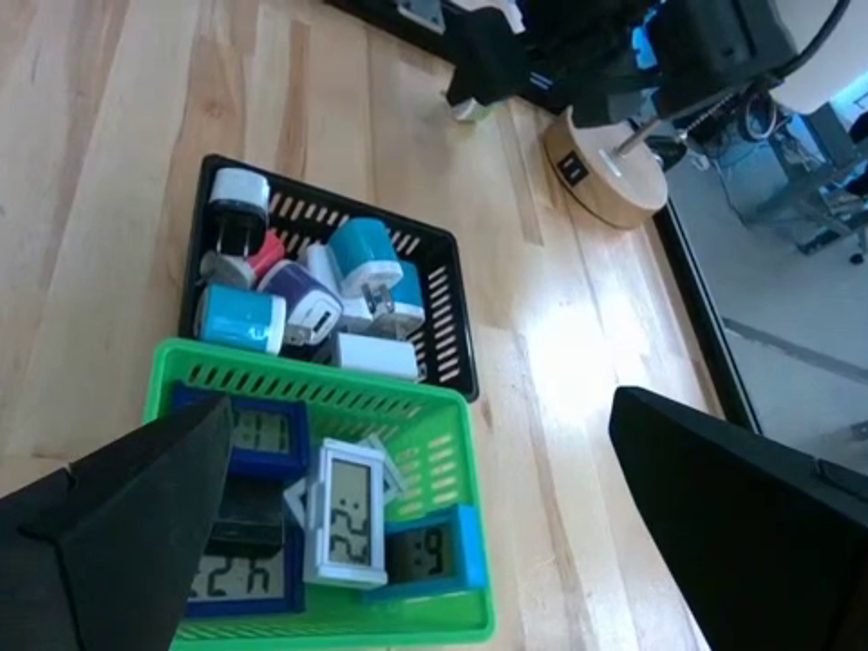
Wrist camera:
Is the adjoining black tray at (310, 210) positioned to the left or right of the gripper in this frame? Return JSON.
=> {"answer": "left"}
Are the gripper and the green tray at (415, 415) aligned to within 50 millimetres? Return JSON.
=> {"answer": false}
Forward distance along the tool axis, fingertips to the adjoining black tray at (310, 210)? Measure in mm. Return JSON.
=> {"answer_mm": 238}
